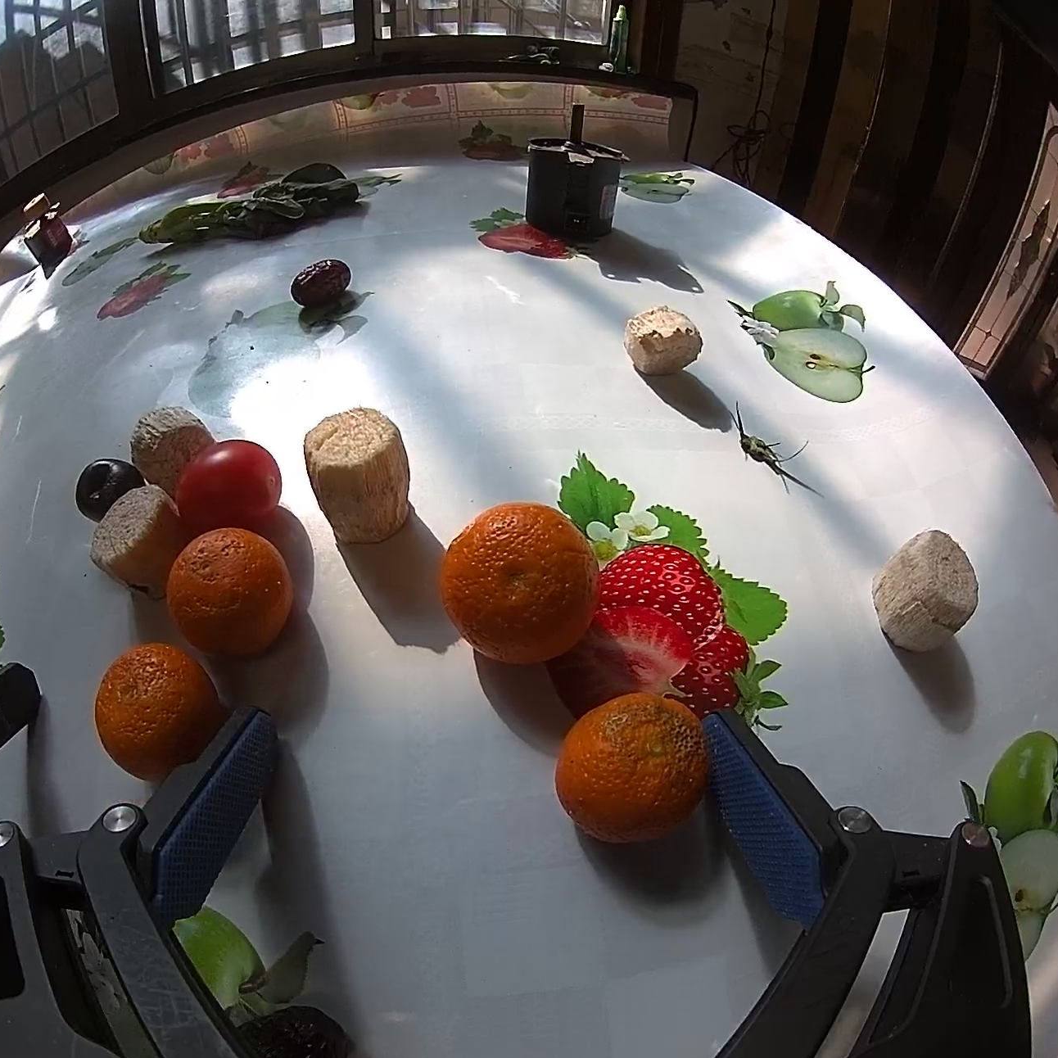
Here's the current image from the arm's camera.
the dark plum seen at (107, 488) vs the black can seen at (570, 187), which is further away Comparing how far the dark plum seen at (107, 488) and the black can seen at (570, 187) are from the camera, the farther is the black can.
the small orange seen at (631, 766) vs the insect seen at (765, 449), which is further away Comparing how far the small orange seen at (631, 766) and the insect seen at (765, 449) are from the camera, the farther is the insect.
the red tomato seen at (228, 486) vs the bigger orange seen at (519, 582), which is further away Comparing how far the red tomato seen at (228, 486) and the bigger orange seen at (519, 582) are from the camera, the farther is the red tomato.
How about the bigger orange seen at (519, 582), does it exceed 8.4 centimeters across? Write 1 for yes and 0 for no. 0
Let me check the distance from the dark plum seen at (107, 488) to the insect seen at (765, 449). The Euclidean distance from the dark plum seen at (107, 488) to the insect seen at (765, 449) measures 0.230 meters.
